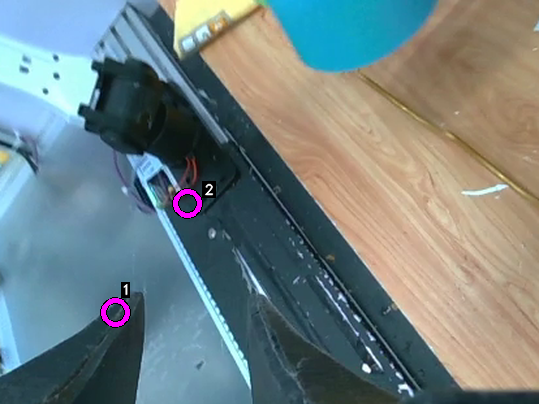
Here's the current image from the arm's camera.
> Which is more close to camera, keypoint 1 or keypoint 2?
Keypoint 1.
